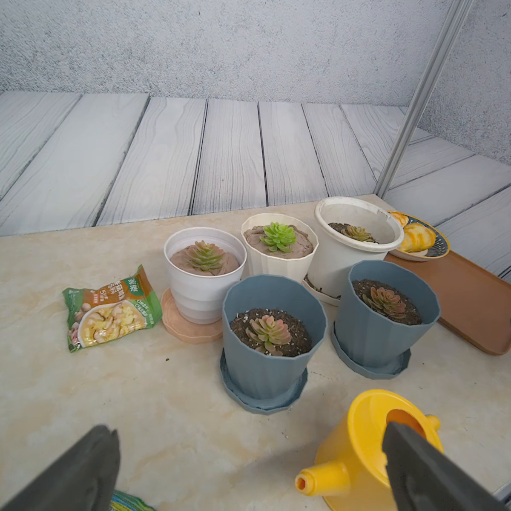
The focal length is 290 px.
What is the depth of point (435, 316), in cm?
41.3
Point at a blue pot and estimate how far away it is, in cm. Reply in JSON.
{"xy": [262, 375], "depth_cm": 34.7}
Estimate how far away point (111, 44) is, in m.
0.507
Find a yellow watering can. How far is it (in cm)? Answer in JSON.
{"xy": [347, 477], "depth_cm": 27.5}
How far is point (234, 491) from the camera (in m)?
0.332
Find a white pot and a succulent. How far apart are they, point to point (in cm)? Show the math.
White pot: pixel (199, 291), depth ~ 42.3 cm
Succulent: pixel (268, 332), depth ~ 38.5 cm
Offset in the image plane ~ 10.8 cm
Depth offset = 42.3 - 38.5 = 3.8 cm
Straight-line distance = sqrt(offset in the image plane**2 + depth offset**2) = sqrt(10.8**2 + 3.8**2) = 11.4 cm
